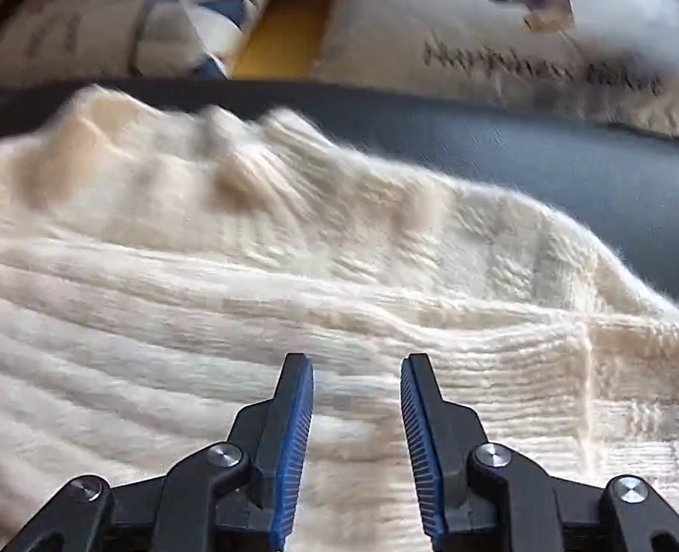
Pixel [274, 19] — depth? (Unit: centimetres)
about 58.6 centimetres
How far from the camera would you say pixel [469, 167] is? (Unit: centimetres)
about 21.6 centimetres
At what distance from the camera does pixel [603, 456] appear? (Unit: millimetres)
about 132 millimetres
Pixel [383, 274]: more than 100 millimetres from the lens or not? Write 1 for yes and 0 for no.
1
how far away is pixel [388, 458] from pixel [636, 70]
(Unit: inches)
about 20.0 inches
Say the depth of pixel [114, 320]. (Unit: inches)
about 6.5 inches
